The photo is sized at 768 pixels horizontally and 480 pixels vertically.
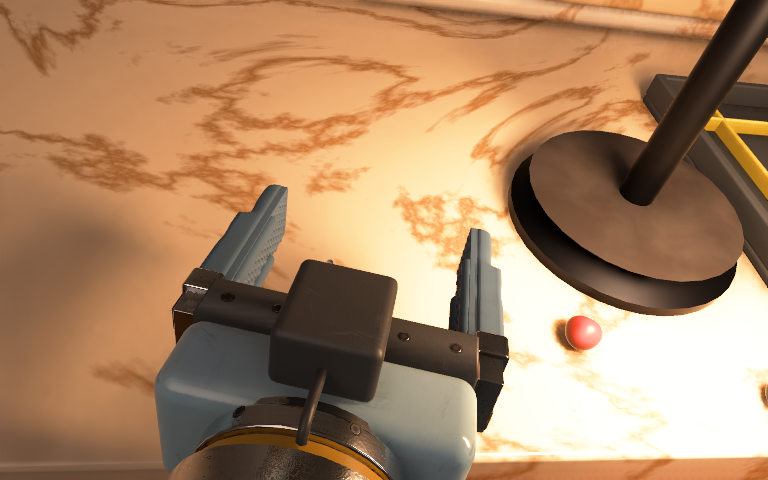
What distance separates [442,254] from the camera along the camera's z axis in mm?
357

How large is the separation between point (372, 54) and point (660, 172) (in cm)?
28.0

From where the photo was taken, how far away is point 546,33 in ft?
1.964

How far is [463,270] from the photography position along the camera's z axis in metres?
0.239

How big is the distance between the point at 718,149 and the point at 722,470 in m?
0.249

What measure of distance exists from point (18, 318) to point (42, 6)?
33.9 cm

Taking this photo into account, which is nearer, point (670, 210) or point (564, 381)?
point (564, 381)

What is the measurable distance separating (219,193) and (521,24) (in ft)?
1.345

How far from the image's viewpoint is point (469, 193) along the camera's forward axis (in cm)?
40.1

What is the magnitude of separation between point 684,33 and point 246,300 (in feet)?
2.140

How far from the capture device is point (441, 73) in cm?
50.9

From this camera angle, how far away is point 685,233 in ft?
1.186

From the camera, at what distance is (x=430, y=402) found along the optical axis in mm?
163

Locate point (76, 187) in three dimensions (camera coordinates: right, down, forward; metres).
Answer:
(-0.195, -0.033, 0.349)

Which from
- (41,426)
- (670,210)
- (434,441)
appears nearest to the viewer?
(434,441)

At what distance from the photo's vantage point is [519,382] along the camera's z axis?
11.85 inches

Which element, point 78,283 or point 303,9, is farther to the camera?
point 303,9

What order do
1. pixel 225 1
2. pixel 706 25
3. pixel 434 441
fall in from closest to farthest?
1. pixel 434 441
2. pixel 225 1
3. pixel 706 25

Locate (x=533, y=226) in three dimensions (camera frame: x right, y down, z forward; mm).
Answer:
(101, -9, 371)

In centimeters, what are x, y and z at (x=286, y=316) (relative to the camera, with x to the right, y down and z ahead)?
(-2.7, 2.1, 15.3)

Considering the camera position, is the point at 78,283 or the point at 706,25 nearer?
the point at 78,283

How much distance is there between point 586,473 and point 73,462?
0.252 m

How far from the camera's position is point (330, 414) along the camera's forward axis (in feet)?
0.480
